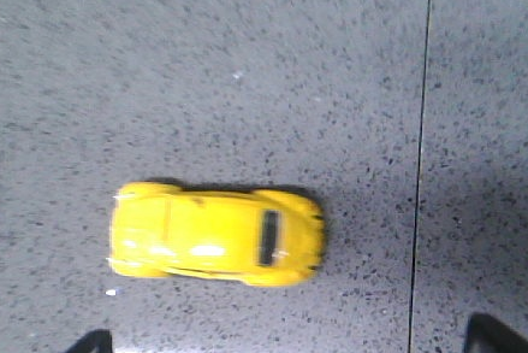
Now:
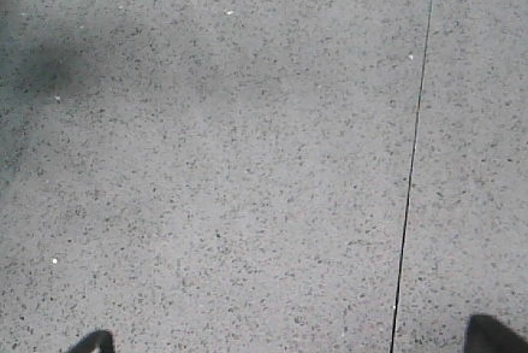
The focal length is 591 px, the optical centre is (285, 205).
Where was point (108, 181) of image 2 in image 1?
[23, 219]
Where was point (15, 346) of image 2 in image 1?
out of view
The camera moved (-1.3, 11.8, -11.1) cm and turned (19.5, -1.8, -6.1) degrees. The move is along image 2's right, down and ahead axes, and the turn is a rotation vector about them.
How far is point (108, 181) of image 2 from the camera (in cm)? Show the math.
Same point in image 1: (23, 219)
Lens distortion: small
Corrected for the turn = (23, 219) rotated by (-19.5, 1.8, 6.1) degrees = (19, 399)
Parallax in y = 399 - 181 = 218 px
Pixels from centre = 399 - 205 = 194 px
Depth = (focal length · move down - pixels from centre · move ahead) / parallax = (591 · 11.8 - 194 · (-11.1)) / 218 = (6973.8 - (-2153.4)) / 218 = 9127.2 / 218 = 41.9 cm
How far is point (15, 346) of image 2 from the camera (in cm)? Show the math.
Same point in image 1: out of view, so can't triangulate
Depth by eye ≈ 37.7 cm
